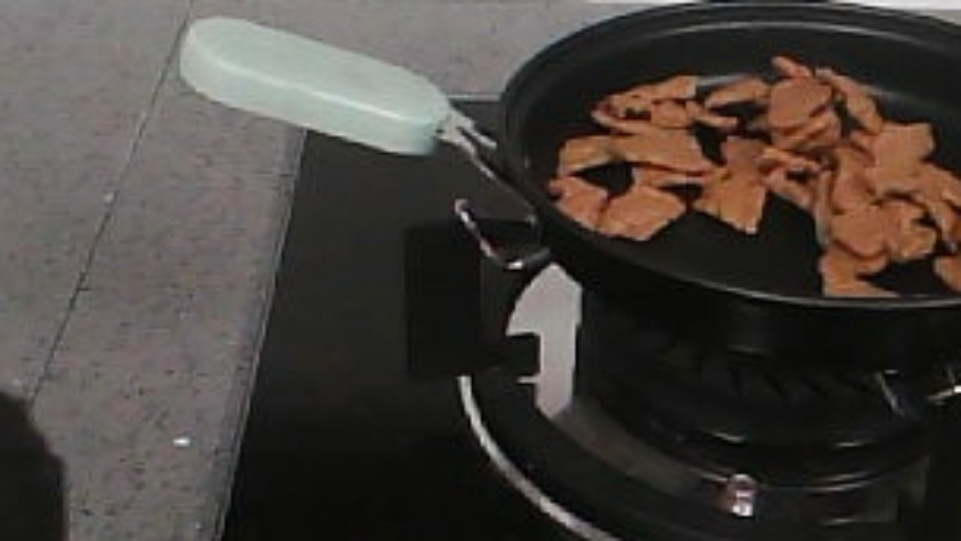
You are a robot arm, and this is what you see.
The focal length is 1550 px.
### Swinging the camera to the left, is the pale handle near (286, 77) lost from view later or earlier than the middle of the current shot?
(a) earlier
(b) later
b

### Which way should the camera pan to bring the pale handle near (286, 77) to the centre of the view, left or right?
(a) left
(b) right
a

